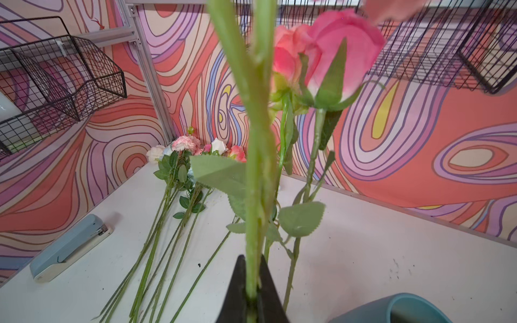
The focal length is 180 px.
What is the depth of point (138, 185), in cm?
61.1
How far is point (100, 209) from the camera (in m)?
0.544
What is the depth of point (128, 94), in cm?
61.8
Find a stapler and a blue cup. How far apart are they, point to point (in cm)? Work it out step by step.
Stapler: pixel (88, 231), depth ≈ 44.2 cm
Blue cup: pixel (404, 307), depth ≈ 20.8 cm
Offset in the image plane ≈ 57.1 cm
Depth offset = 44.2 − 20.8 = 23.4 cm
Distance = √(offset in the image plane² + depth offset²) = √(57.1² + 23.4²) = 61.7 cm
